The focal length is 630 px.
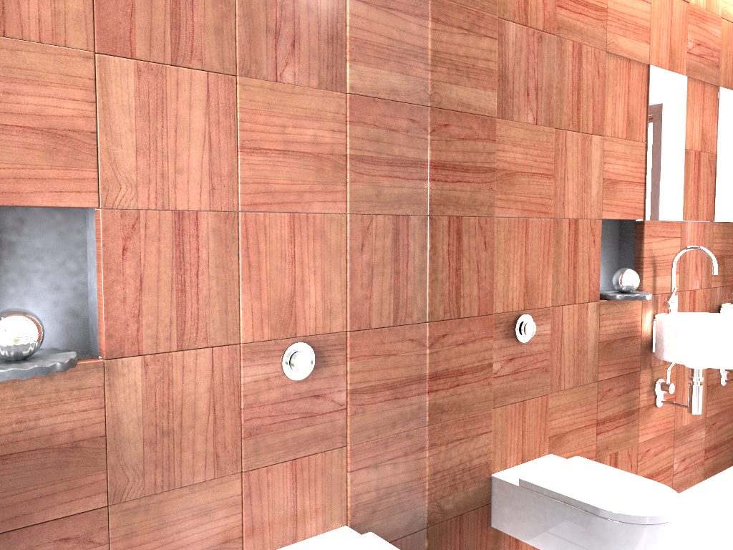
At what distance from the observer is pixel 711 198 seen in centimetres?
125

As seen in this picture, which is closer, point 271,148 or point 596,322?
point 596,322

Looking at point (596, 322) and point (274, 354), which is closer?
point (596, 322)

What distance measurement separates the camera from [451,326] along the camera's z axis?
5.99 ft

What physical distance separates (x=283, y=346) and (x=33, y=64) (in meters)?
0.82

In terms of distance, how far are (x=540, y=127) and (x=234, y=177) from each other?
2.47 feet

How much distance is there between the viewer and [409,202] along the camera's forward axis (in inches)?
72.0

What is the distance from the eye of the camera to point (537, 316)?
5.20 ft

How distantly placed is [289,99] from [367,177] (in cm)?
30

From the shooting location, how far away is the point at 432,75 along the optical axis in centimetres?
184

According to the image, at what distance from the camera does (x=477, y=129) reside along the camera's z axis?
1715 millimetres

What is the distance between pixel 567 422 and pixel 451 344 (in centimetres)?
41

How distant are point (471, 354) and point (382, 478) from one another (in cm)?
44

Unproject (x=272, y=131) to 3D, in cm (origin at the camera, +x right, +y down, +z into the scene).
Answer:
(-23, -35, 155)

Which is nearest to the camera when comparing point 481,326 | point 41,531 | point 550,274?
point 41,531

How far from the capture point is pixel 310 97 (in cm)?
161

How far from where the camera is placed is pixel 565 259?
1.51 m

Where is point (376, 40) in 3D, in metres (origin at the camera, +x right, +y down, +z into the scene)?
(0.03, -0.64, 1.73)

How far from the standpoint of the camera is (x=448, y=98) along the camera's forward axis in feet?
5.90

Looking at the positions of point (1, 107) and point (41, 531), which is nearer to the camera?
point (1, 107)

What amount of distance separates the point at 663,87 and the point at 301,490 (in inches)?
50.5

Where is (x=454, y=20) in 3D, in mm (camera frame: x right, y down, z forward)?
(246, -708, 1766)

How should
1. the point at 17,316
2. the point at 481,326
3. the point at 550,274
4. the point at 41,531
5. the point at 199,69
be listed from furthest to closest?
the point at 481,326, the point at 550,274, the point at 199,69, the point at 41,531, the point at 17,316
